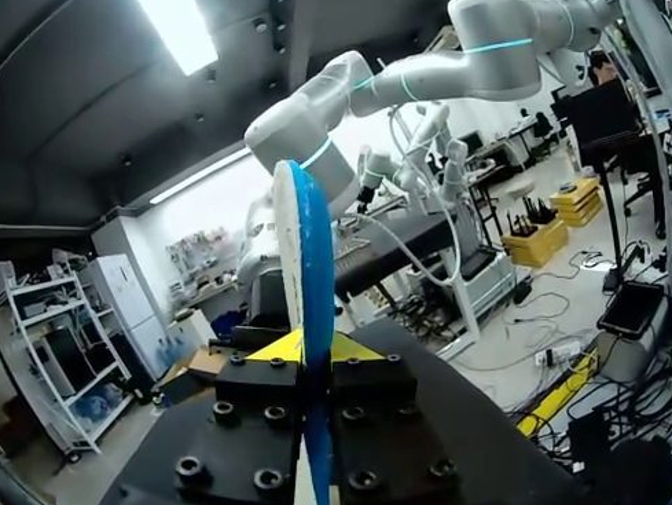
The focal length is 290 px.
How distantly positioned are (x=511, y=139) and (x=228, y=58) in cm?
505.8

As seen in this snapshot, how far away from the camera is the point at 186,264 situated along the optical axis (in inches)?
182.44

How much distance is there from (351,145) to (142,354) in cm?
457.0

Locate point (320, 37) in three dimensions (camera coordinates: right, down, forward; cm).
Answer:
(-17.5, -312.1, 340.7)

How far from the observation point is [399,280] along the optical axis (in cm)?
237.3

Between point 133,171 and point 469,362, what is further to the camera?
point 133,171

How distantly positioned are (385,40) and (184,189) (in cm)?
447.6

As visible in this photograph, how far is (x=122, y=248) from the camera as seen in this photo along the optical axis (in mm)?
3877

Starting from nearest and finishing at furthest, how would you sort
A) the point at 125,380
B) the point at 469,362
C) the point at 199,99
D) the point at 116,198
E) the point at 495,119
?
the point at 469,362 < the point at 125,380 < the point at 199,99 < the point at 116,198 < the point at 495,119

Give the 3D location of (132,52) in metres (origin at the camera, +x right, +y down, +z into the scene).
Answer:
(-2.021, -1.956, 1.844)

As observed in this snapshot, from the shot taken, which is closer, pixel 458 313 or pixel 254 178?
pixel 458 313

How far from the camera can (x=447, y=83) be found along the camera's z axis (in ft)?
1.234

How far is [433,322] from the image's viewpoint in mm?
1777

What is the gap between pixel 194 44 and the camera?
1459 millimetres

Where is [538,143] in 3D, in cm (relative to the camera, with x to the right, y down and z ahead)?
(426.4, -212.1, 466.8)

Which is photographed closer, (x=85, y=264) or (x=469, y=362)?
(x=469, y=362)

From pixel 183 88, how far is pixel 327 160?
3.852 m

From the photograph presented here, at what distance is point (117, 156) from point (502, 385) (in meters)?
5.265

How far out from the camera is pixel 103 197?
152.30 inches

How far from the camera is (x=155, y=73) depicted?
7.844 feet

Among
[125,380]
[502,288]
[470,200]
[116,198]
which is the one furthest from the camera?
[116,198]

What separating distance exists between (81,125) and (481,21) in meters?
4.063

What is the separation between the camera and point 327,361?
0.097 meters
